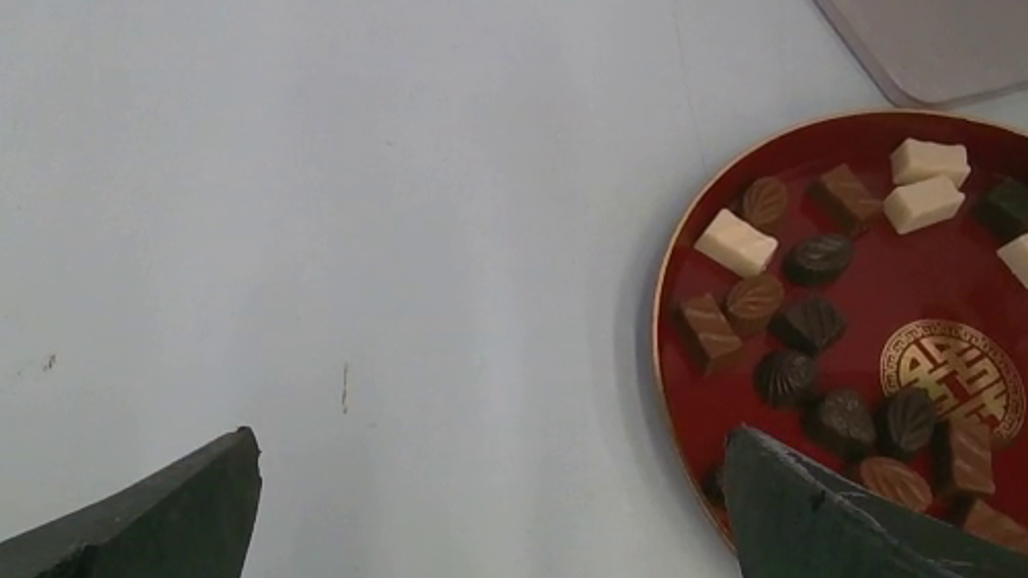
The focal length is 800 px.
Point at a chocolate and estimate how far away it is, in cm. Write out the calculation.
Location: (807, 326)
Opposite edges: (787, 344), (832, 306)
Size in the image = √((832 − 787)² + (344 − 306)²) = 59 px
Real size ≈ 2.9 cm
Depth = focal length × real size / size in the image = 800 × 2.9 / 59 = 39.3 cm
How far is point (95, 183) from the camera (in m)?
0.420
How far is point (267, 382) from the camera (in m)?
0.374
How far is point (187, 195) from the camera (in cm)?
41.9
